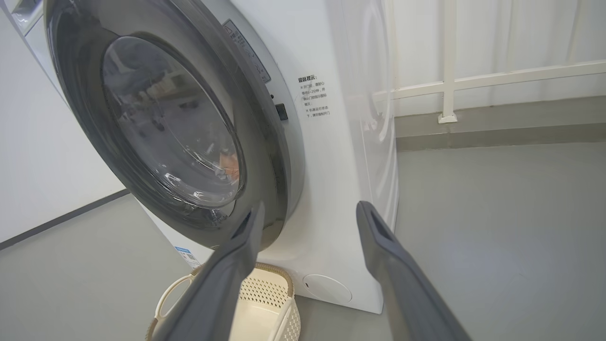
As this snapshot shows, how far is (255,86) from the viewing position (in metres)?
0.225

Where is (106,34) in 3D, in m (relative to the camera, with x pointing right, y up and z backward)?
(-0.265, 0.183, -0.297)

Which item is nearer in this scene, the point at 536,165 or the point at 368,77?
the point at 368,77

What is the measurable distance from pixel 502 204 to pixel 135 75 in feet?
2.831

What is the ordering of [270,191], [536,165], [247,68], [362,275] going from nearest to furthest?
[247,68] → [270,191] → [362,275] → [536,165]

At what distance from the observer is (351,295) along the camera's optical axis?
17.05 inches

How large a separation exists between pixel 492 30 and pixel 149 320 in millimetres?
1394

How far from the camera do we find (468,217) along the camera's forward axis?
1.948 feet

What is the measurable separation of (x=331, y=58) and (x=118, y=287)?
95.8 centimetres

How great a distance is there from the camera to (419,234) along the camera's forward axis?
595 millimetres

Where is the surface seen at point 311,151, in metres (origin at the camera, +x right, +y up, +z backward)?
(0.011, 0.023, -0.293)

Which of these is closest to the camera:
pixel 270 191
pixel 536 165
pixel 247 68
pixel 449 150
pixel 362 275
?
pixel 247 68

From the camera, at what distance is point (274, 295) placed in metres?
0.509

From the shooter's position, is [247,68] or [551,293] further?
[551,293]

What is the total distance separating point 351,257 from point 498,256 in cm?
36.0

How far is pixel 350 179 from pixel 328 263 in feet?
0.619

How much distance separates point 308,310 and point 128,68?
566 millimetres

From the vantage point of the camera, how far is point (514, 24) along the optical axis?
731 millimetres

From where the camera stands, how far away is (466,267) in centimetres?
48.2

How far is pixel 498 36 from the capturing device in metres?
0.772

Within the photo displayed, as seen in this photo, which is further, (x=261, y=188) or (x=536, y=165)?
(x=536, y=165)

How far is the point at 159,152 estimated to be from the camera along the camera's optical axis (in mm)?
475

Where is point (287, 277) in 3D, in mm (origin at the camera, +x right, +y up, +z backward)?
(-30, -205, -439)
